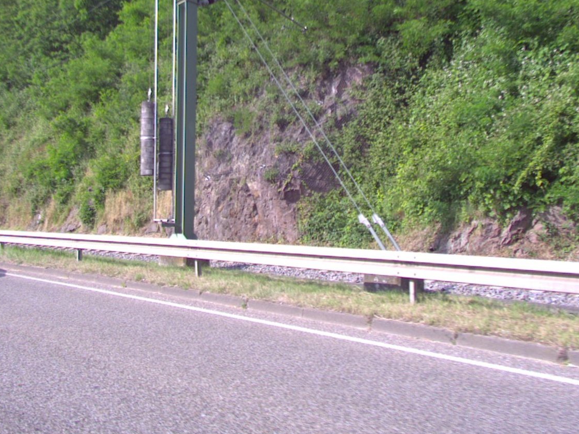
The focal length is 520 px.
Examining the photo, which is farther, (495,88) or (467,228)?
(495,88)

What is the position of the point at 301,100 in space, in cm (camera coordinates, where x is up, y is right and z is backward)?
(434, 45, -1965)

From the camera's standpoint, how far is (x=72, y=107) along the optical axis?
32899 millimetres

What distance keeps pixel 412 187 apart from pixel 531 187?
10.2 feet

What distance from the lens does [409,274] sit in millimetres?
6311

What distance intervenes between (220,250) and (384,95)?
1185cm

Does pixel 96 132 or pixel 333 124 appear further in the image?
pixel 96 132

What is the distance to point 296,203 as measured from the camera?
1877 centimetres

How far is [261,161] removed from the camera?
1935cm

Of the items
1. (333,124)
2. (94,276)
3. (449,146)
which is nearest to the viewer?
(94,276)

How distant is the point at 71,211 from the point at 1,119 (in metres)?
15.2

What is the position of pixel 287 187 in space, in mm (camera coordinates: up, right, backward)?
(1054, -103, -18675)

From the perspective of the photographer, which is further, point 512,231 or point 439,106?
point 439,106

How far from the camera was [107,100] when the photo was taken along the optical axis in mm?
27102

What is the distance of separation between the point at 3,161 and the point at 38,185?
30.8 feet

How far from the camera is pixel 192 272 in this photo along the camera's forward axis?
911cm

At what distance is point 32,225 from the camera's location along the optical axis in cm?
2979

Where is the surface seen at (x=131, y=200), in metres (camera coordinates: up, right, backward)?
(0.76, -7.43, -23.92)

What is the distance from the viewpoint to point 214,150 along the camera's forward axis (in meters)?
21.0

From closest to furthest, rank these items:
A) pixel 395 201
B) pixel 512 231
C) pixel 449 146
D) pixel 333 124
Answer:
1. pixel 512 231
2. pixel 449 146
3. pixel 395 201
4. pixel 333 124

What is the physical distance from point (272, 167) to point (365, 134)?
3.55m

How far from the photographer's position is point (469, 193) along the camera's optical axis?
1424 cm

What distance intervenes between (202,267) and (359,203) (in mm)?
8419
